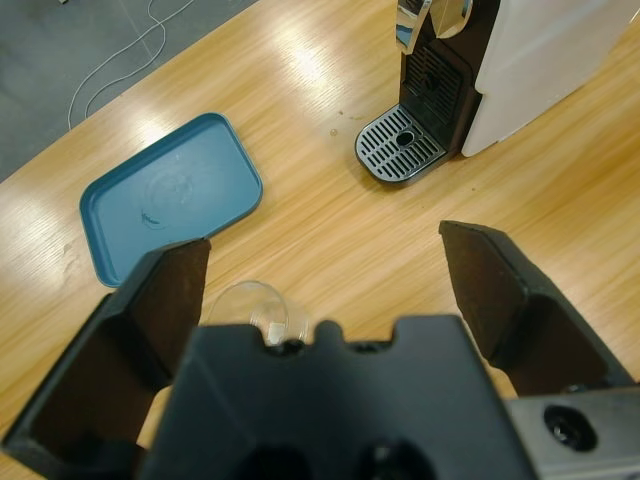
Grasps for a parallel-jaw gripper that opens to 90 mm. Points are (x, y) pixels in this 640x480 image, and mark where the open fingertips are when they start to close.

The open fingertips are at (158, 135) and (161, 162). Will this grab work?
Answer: Yes

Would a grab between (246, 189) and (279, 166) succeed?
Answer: No

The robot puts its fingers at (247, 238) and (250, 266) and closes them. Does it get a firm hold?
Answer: No

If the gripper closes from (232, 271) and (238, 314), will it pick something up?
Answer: Yes

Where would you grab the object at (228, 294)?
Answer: [[239, 278], [244, 305]]

